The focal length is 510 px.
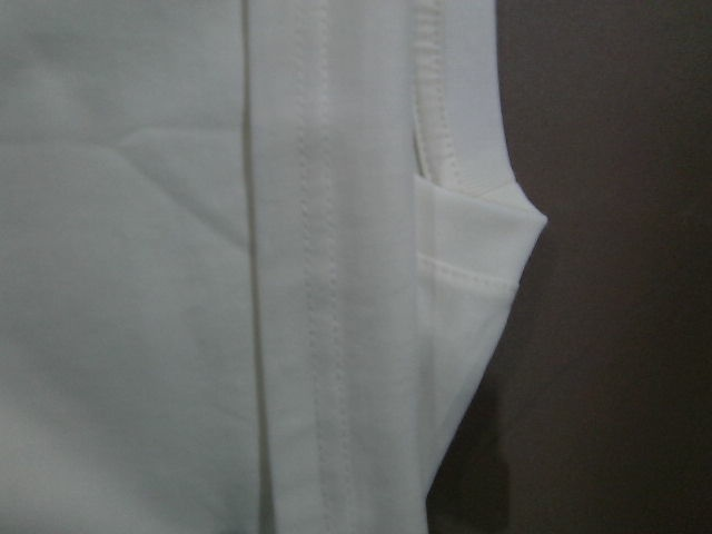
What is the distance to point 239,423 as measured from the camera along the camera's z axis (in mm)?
134

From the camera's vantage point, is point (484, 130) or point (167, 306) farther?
point (484, 130)

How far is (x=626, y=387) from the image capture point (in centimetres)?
16.9

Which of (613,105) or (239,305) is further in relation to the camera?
(613,105)

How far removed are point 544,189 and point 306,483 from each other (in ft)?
0.365

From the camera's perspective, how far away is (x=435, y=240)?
14.7 cm

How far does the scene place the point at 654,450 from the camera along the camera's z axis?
0.173 metres

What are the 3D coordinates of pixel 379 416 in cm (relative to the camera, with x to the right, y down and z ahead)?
(0.6, 4.1, 13.9)

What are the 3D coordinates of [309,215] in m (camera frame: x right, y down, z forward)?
(-0.013, -0.013, 0.136)

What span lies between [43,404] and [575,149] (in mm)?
165

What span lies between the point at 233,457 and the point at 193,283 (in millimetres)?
47

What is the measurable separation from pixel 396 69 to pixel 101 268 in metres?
0.091

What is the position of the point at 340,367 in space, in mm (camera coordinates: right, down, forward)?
(-4, 27, 138)

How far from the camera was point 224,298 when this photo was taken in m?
0.133

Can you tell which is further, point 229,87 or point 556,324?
point 556,324

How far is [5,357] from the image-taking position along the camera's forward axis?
11.9 cm

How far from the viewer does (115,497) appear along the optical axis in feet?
0.414

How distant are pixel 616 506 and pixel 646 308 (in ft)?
0.216

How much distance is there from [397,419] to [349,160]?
0.071m

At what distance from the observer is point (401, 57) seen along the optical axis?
0.140 meters

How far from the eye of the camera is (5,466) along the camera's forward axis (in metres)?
0.117
